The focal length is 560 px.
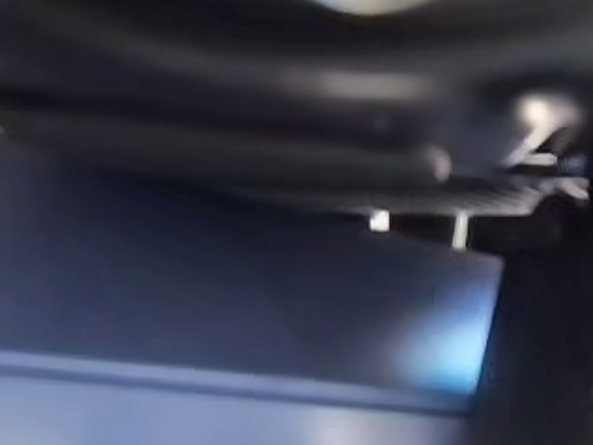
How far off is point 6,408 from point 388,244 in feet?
0.196

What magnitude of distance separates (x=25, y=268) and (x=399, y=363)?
0.177 feet

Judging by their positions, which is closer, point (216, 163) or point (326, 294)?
point (216, 163)

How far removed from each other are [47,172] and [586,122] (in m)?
0.082

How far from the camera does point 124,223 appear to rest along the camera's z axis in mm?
93

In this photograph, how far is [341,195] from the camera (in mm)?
68

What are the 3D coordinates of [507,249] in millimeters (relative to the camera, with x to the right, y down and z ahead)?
(26, 3, 65)

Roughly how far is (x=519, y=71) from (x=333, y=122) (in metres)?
0.018

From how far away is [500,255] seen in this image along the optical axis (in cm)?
6.6

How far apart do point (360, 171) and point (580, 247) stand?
0.024 m

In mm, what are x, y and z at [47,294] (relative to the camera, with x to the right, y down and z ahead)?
(-33, 10, 82)

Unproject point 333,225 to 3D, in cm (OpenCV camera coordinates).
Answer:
(0.6, 0.1, 9.5)

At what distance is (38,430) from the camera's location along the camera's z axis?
0.271 ft

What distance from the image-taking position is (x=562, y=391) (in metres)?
0.048

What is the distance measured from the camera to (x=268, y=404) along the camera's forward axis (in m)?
0.077

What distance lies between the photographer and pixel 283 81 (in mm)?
55

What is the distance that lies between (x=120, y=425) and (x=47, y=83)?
1.83 inches

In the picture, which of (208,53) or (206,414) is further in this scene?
(206,414)

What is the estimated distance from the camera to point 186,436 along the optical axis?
0.081 metres

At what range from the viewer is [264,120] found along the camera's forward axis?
58 millimetres

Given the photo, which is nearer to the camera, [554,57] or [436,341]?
[554,57]
